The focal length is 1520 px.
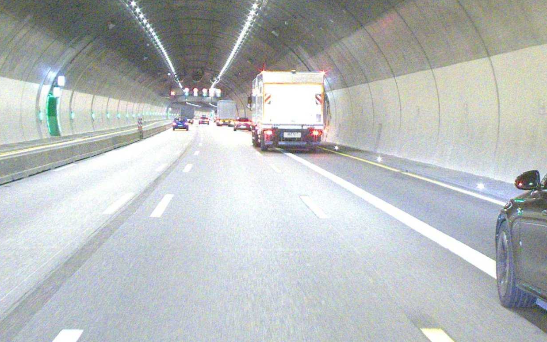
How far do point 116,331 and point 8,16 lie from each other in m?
47.9

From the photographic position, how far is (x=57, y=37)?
7357 cm

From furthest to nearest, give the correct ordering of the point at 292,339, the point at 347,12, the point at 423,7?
the point at 347,12, the point at 423,7, the point at 292,339

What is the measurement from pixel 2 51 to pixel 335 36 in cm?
1894

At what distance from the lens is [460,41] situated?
1655 inches

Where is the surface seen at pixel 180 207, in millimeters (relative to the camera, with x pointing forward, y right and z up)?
(24221, -1490, -583)

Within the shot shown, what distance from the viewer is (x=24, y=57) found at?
68640 mm

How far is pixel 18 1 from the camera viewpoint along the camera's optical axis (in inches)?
2212

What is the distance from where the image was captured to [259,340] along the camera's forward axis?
407 inches

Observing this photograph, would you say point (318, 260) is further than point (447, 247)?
No

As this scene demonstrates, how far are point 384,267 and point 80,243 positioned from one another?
13.1 ft

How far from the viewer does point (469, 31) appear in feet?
132

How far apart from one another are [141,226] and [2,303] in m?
7.97

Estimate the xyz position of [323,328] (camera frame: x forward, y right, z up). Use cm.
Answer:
(1094, 36, -112)

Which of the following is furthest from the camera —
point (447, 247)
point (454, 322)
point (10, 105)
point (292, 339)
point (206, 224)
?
point (10, 105)

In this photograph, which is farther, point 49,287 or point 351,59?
point 351,59

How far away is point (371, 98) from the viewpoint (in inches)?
2911

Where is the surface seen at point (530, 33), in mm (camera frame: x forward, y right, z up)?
(32789, 5567, 2947)

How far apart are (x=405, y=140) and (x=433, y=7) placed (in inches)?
659

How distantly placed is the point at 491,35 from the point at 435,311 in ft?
85.8

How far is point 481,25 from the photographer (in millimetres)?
37976

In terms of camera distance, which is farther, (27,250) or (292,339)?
(27,250)

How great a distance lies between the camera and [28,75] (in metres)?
72.6
